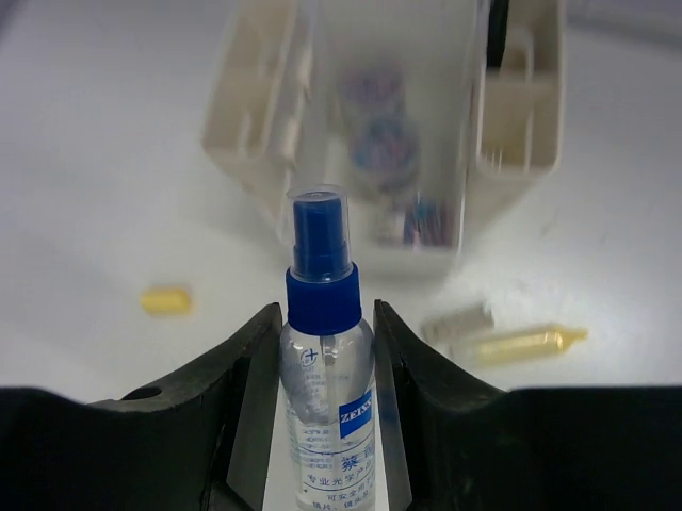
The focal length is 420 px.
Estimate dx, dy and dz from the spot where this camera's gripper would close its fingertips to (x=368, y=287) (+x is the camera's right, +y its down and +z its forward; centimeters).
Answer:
(2.7, 0.6, 21.1)

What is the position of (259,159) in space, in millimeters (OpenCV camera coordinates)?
(-49, -58, 245)

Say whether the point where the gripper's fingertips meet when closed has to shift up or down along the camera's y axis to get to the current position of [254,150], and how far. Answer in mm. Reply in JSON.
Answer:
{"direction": "up", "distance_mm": 82}

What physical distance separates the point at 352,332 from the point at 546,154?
0.16 meters

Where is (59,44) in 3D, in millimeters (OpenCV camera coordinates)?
(-324, -245, 475)

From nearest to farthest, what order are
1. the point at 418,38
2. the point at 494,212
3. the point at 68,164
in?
1. the point at 494,212
2. the point at 418,38
3. the point at 68,164

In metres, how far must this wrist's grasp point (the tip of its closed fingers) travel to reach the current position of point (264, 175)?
0.14

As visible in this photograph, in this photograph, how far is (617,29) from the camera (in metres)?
0.38

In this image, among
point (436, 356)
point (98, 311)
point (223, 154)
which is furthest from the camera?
point (98, 311)

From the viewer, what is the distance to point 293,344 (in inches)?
5.24

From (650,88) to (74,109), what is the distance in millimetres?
566

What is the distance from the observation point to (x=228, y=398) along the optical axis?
3.08 inches

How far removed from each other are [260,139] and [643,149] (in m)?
0.32

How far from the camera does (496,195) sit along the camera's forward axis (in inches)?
9.97

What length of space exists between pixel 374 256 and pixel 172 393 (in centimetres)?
21.7

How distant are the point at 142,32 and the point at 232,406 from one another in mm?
511

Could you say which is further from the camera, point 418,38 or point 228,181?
point 228,181

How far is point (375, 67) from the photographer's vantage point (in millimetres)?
355

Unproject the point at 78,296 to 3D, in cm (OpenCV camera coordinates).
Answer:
(-25.6, 3.7, 40.3)

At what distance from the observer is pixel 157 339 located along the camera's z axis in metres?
0.38

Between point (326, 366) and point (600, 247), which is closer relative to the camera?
point (326, 366)

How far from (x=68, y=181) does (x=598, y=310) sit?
51.2cm

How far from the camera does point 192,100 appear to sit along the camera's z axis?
0.43 meters

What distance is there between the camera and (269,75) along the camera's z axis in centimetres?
27.0

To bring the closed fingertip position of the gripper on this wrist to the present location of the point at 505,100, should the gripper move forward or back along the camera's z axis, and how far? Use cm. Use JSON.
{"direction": "forward", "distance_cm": 9.2}

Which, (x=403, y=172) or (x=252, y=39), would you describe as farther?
(x=403, y=172)

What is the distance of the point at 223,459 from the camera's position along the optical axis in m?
0.07
